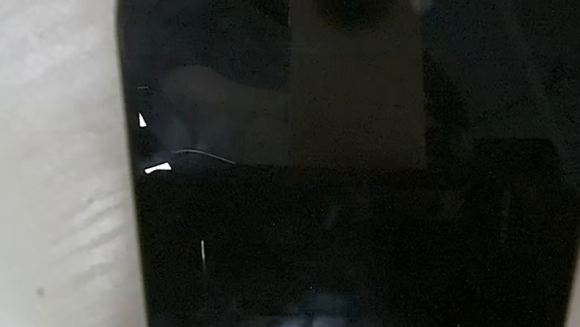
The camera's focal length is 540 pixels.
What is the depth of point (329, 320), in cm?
9.4
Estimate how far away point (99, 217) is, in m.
0.10
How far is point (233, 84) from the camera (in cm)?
8.1
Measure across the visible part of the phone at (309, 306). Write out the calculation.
Physical size ≈ 7.3 cm
Edge pixels: (146, 306), (566, 306)
Size in the image = 566 - 146 = 420 px
